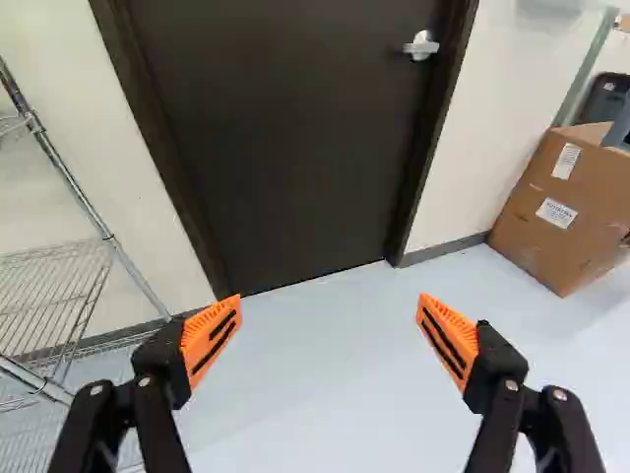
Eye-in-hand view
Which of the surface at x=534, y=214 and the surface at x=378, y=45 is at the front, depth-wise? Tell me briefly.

The surface at x=378, y=45 is nearer the lens.

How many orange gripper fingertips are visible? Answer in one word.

Two

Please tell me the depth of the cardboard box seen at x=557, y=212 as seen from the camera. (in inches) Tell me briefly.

About 45.2 inches.

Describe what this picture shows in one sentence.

A gripper with orange-tipped fingers is held open in front of a closed dark door, with a metal wire shelf on the left and a cardboard box on the pale floor to the right.

